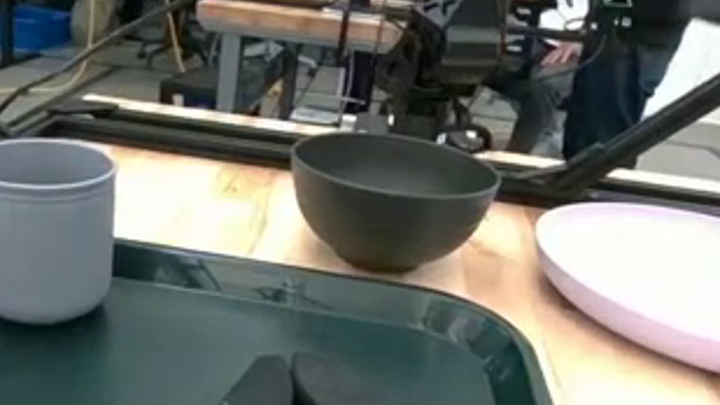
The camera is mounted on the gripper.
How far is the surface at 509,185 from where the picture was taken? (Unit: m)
about 0.774 meters
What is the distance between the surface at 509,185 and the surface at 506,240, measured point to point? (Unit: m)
about 0.117 meters
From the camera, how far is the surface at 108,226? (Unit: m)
about 0.428 meters
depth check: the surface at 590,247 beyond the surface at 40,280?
yes
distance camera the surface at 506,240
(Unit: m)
about 0.670 meters
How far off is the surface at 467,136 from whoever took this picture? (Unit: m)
about 0.757 meters
